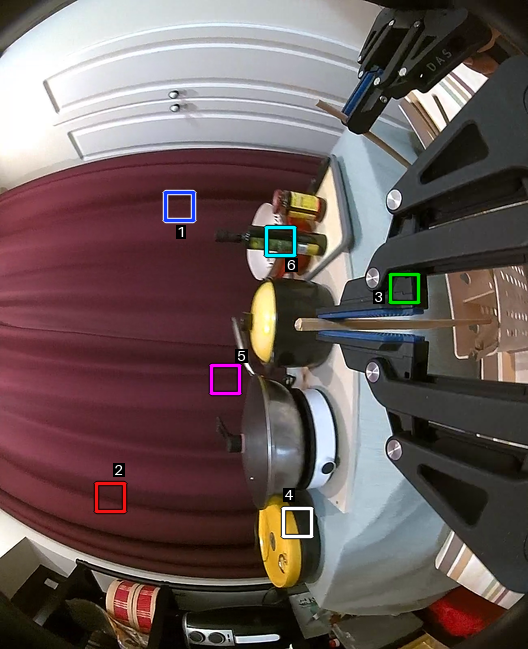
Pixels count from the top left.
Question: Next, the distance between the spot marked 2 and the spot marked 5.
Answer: Approximately 723 mm

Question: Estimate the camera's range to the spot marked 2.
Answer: Approximately 686 mm

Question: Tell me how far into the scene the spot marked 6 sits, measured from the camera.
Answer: Approximately 561 mm

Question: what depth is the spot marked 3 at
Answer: Approximately 67 mm

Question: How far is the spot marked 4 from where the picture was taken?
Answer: Approximately 440 mm

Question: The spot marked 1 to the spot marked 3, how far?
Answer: Approximately 1040 mm

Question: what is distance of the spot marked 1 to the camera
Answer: Approximately 910 mm

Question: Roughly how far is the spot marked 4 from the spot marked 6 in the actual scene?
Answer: Approximately 662 mm

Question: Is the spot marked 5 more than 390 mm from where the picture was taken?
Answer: Yep

